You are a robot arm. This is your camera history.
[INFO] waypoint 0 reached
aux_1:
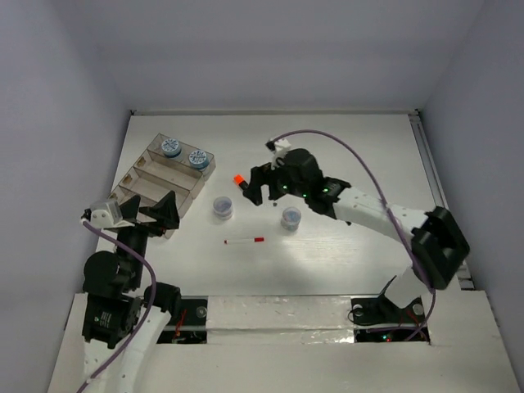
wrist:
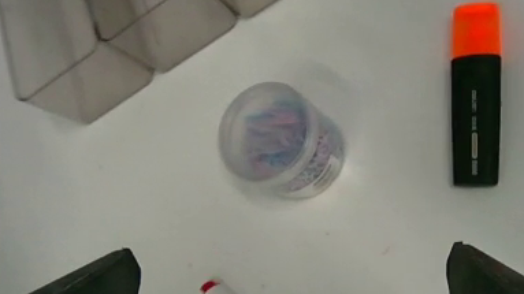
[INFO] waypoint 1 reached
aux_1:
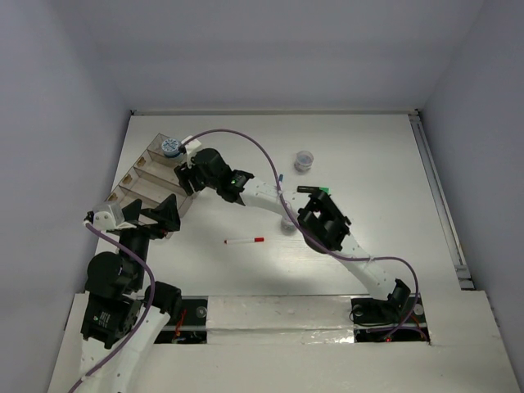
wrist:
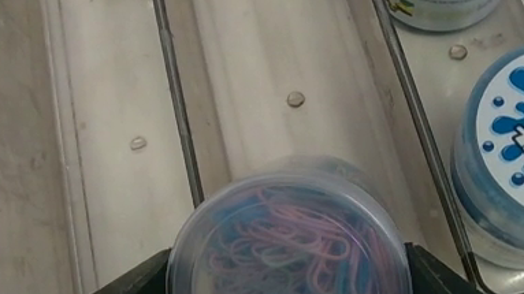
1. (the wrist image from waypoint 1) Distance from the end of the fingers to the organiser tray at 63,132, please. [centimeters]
16.6
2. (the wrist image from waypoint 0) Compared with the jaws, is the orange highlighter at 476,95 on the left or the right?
right
